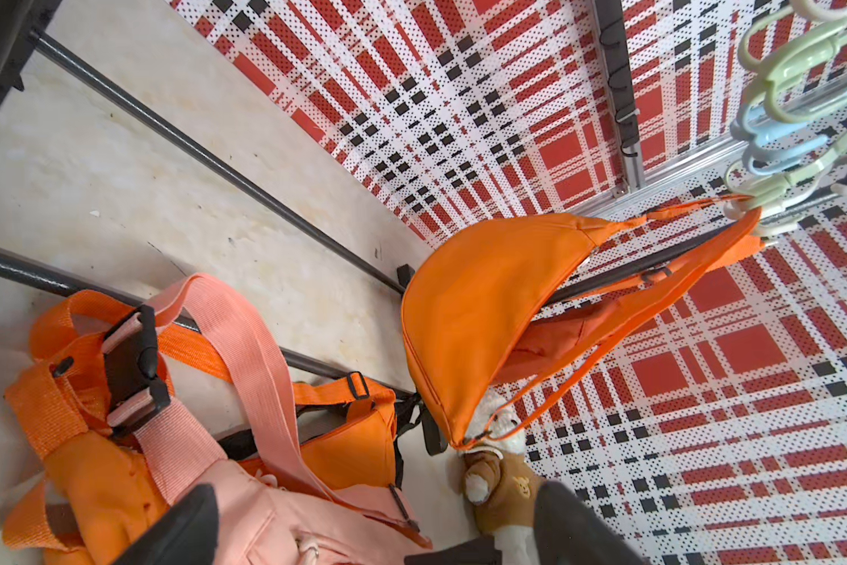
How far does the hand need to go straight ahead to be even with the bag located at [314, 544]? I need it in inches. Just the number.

3.5

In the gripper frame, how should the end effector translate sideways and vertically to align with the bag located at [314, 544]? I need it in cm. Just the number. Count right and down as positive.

(-3.9, 16.3)

